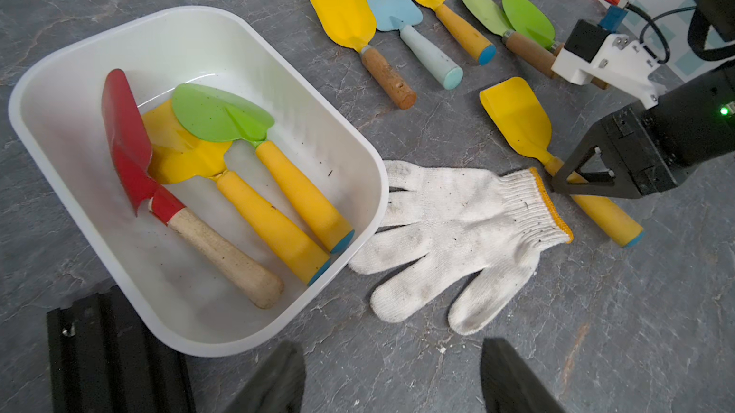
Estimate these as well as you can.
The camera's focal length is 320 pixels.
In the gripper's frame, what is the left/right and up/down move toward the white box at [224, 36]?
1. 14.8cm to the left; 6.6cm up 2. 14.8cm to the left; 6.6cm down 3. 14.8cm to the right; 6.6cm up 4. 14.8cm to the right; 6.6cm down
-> 1. 14.8cm to the left; 6.6cm up
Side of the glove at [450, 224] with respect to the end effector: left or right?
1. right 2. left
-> 1. right
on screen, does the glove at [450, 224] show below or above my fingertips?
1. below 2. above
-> 2. above
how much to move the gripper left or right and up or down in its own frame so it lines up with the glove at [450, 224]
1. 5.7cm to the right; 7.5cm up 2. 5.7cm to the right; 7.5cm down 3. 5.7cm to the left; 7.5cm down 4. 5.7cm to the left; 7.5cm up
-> 2. 5.7cm to the right; 7.5cm down
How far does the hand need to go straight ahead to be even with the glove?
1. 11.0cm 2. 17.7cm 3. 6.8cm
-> 2. 17.7cm
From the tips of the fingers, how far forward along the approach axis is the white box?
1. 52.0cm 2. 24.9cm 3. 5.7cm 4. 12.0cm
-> 2. 24.9cm
